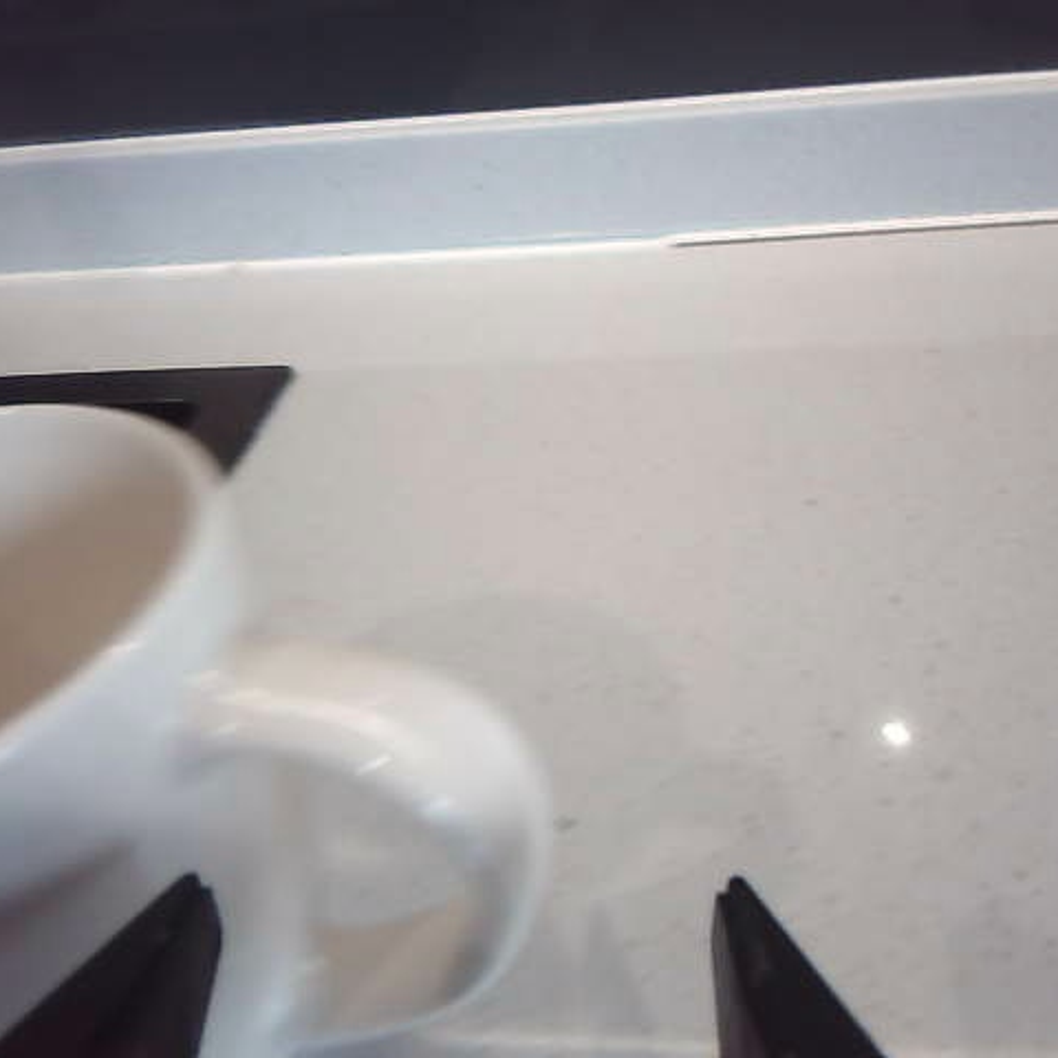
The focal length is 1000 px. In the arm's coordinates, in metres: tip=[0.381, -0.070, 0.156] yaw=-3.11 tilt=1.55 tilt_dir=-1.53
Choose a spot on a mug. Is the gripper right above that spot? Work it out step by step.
Mug: pixel (45, 660)
Going straight down, the gripper lands: below the picture
Error right in the picture ≈ -0.079 m
Error up in the picture ≈ 0.064 m
Picture right, in the arm's axes = (cos(yaw), sin(yaw)) = (cos(-3.11), sin(-3.11)) = (-1.000, -0.032)
Picture up, in the arm's axes = (-sin(yaw), cos(yaw)) = (0.032, -1.000)
Move = error right · picture right + error up · picture up = -0.079 · (-1.000, -0.032) + 0.064 · (0.032, -1.000) = (0.081, -0.061) m
New position = tip + move = (0.381, -0.070) + (0.081, -0.061) = (0.462, -0.131) m
Length of the move = √(0.081² + (-0.061)²) = 0.101 m
Lined up (within 0.02 m)? 0.101 ≥ 0.02, so no
